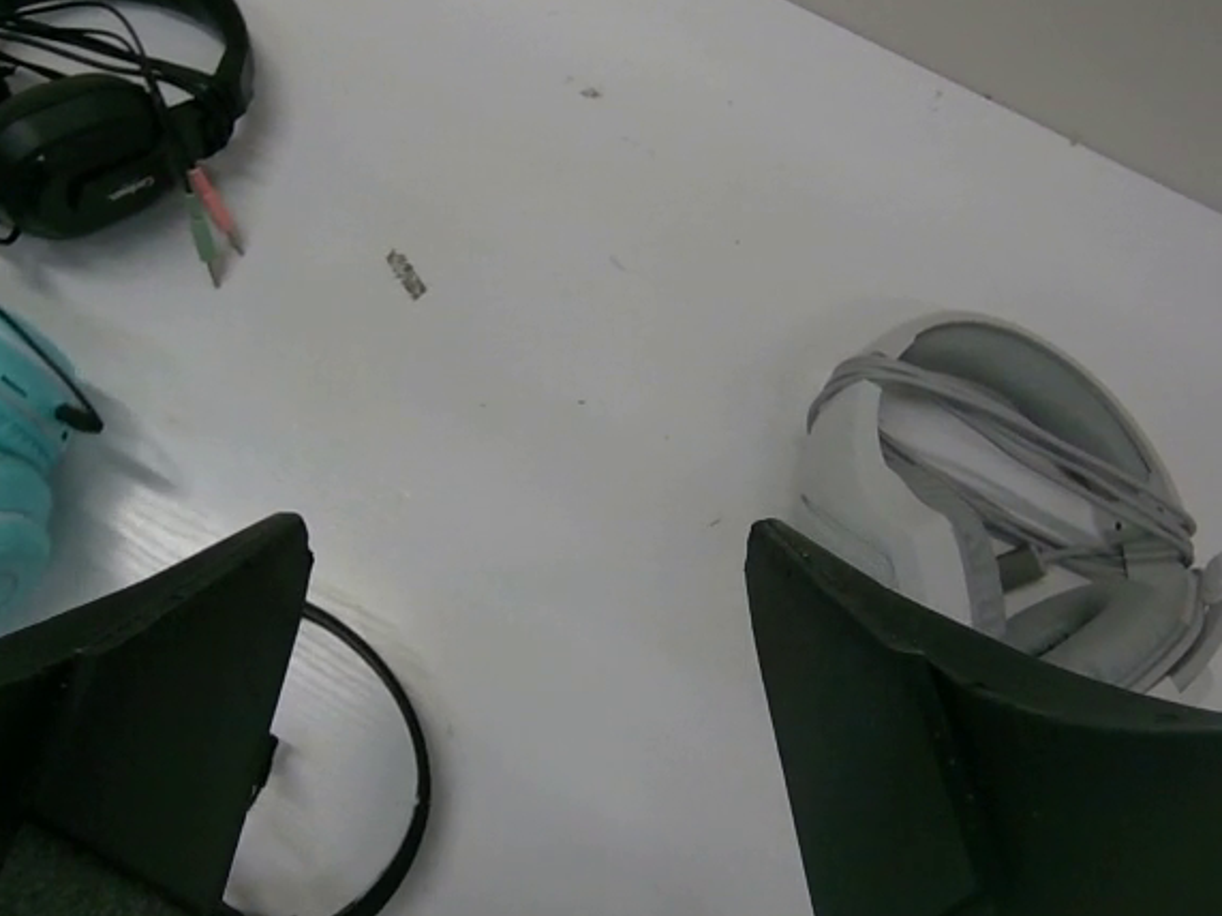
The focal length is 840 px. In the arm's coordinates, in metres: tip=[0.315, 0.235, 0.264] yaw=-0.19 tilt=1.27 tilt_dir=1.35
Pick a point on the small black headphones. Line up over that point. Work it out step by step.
Small black headphones: pixel (63, 157)
Going straight down, the gripper lands at: (487, 682)
Gap right in the picture: about -0.200 m
Gap up in the picture: about 0.215 m
Picture right, in the arm's axes = (cos(yaw), sin(yaw)) = (cos(-0.19), sin(-0.19)) = (0.982, -0.189)
Picture up, in the arm's axes = (-sin(yaw), cos(yaw)) = (0.189, 0.982)
Move = gap right * picture right + gap up * picture up = -0.200 * (0.982, -0.189) + 0.215 * (0.189, 0.982) = (-0.156, 0.249) m
Goal = tip + move = (0.315, 0.235) + (-0.156, 0.249) = (0.159, 0.484) m
Distance to move = sqrt((-0.156)^2 + 0.249^2) = 0.294 m
Lined up before moving (within 0.02 m)? 0.294 >= 0.02, so no
